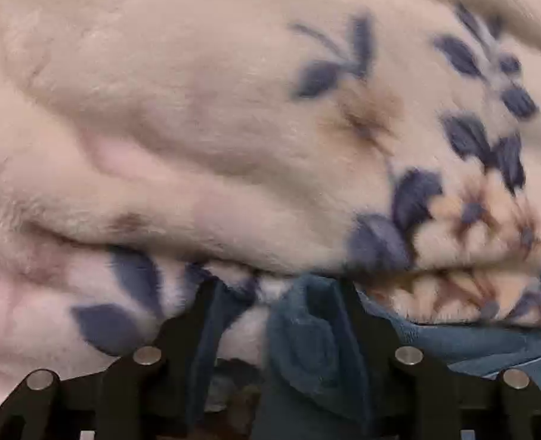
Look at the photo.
The spot at pixel (x=203, y=361) appears at a camera distance of 0.09 m.
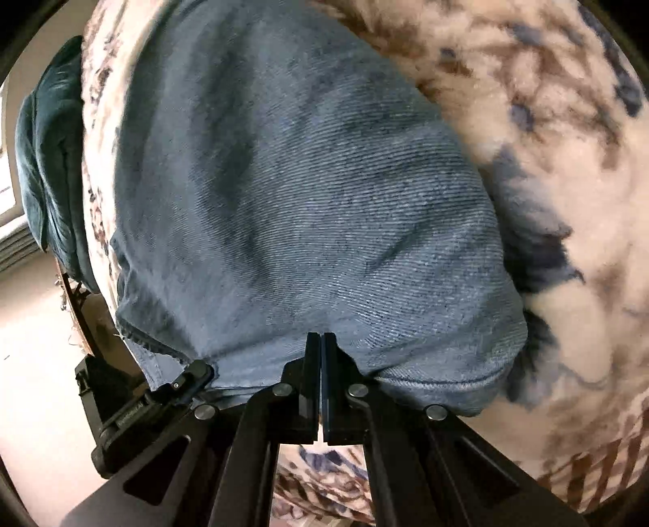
The spot at pixel (x=436, y=263) appears at a camera distance of 0.07 m.
